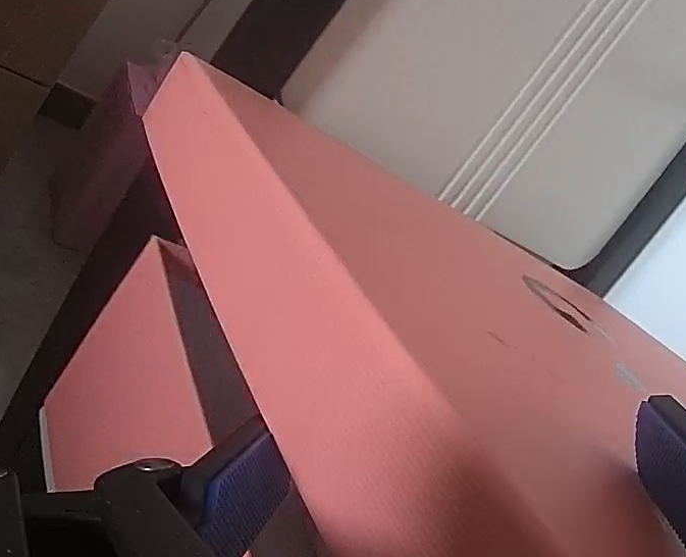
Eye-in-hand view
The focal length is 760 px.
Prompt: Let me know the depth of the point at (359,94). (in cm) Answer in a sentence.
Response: In this image, the depth of the point at (359,94) is roughly 35.6 cm.

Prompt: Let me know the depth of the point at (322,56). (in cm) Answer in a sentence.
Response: In this image, the depth of the point at (322,56) is roughly 33.5 cm.

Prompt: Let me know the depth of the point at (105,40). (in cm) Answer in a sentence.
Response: In this image, the depth of the point at (105,40) is roughly 121.2 cm.

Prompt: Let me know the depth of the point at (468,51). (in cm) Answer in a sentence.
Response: In this image, the depth of the point at (468,51) is roughly 36.8 cm.

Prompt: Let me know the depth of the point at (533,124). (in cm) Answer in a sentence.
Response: In this image, the depth of the point at (533,124) is roughly 41.8 cm.

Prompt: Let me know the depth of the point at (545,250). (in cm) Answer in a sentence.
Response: In this image, the depth of the point at (545,250) is roughly 49.5 cm.

